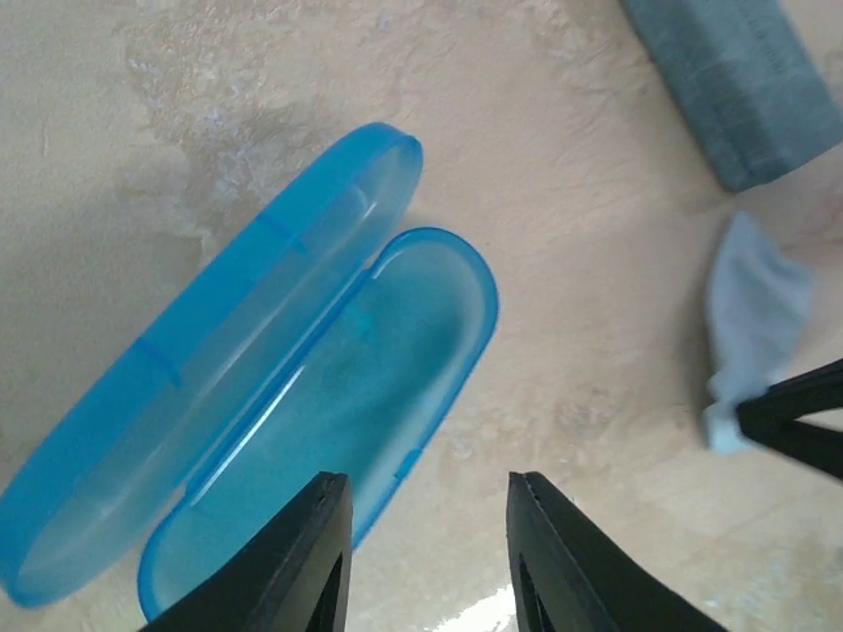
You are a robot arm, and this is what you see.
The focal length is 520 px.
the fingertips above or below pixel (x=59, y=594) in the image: above
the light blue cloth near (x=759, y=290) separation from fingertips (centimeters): 25.7
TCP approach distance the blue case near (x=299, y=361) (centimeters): 9.4
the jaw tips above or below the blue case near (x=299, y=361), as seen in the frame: below
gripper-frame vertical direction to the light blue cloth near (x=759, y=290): down
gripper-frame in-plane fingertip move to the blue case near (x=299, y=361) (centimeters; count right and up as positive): (-4.8, -2.6)
